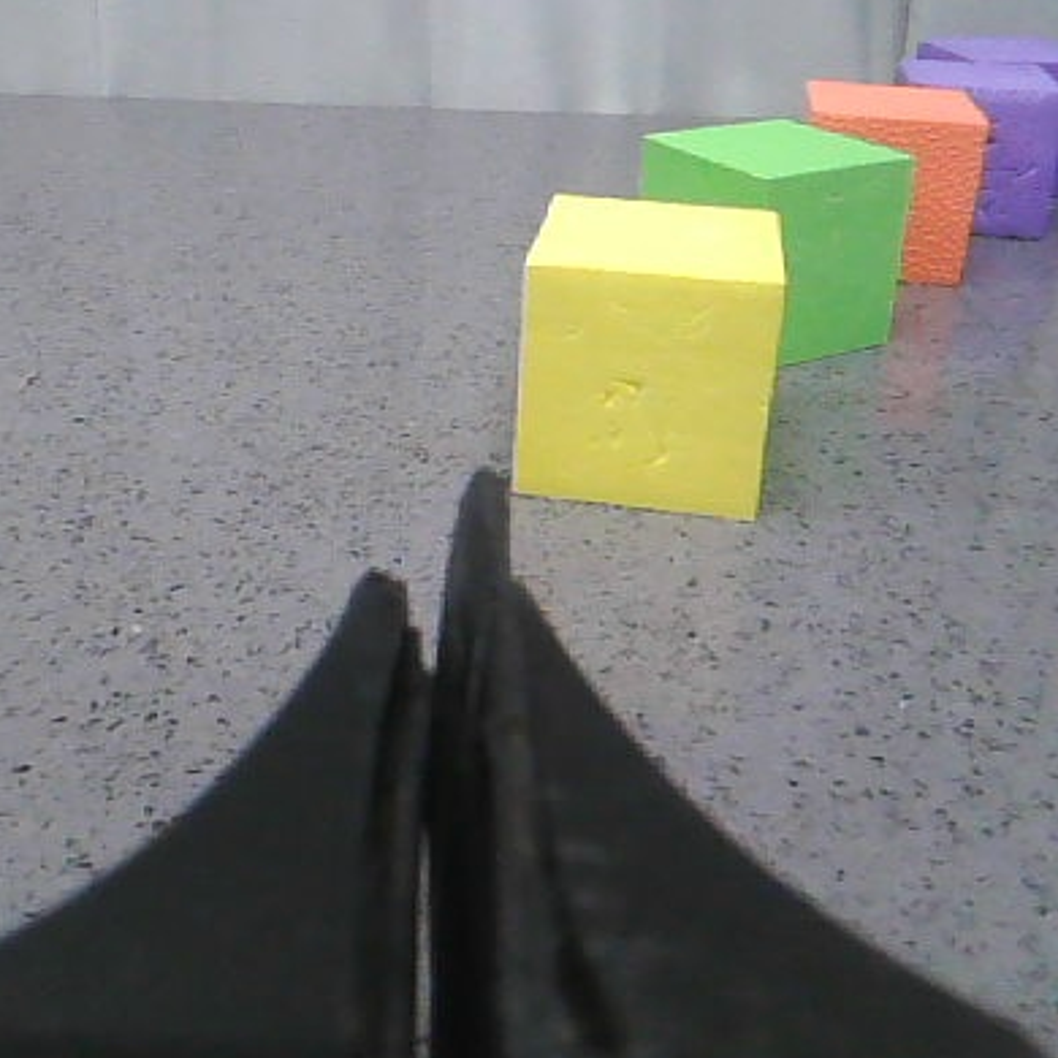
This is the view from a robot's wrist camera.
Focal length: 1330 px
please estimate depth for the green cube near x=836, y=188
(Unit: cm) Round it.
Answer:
40 cm
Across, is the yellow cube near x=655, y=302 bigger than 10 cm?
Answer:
No
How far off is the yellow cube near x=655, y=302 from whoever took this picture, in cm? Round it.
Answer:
31 cm
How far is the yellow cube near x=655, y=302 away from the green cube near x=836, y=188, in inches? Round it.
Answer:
5 in
